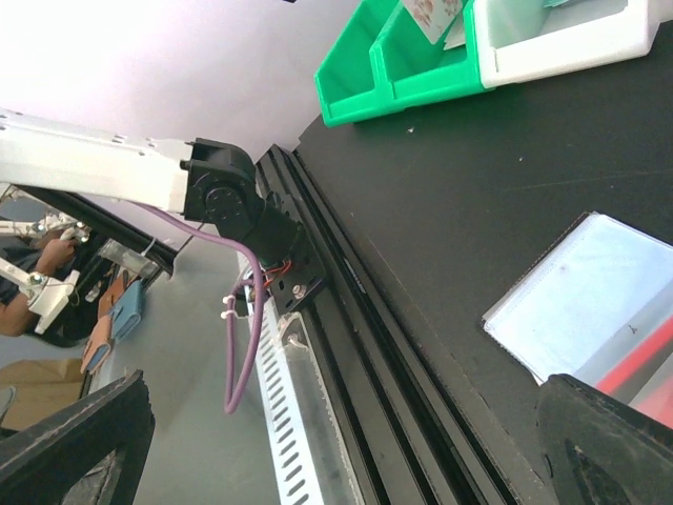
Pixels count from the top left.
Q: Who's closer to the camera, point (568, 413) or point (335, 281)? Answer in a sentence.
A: It's point (568, 413).
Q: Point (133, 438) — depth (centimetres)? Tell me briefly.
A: Roughly 8.7 cm.
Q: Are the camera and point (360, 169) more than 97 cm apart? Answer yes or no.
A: No.
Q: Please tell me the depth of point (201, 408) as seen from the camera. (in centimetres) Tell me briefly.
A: Looks like 44.9 cm.
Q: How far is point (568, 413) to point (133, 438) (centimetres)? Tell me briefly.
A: Estimated: 9.0 cm.
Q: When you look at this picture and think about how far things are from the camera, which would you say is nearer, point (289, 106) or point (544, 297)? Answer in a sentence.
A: Point (544, 297) is the nearer one.
